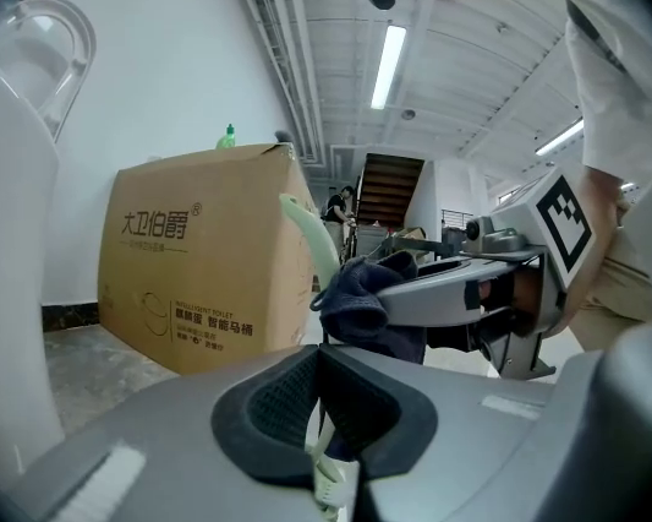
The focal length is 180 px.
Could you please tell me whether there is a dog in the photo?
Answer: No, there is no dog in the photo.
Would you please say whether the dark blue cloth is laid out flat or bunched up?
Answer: The dark blue cloth is bunched up.
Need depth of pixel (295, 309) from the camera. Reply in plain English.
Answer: The scene depth at pixel (295, 309) is 56.2 centimeters.
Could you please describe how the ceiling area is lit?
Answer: It is lit by bright, long white light fixtures.
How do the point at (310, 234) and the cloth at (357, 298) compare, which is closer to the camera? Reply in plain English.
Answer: Of the point at (310, 234) and the cloth at (357, 298), the shallower in depth is the cloth.
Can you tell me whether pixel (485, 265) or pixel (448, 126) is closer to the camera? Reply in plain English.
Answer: Comparing pixel (485, 265) and pixel (448, 126), the smaller distance from the camera belongs to pixel (485, 265).
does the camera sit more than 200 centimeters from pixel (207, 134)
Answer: Nope.
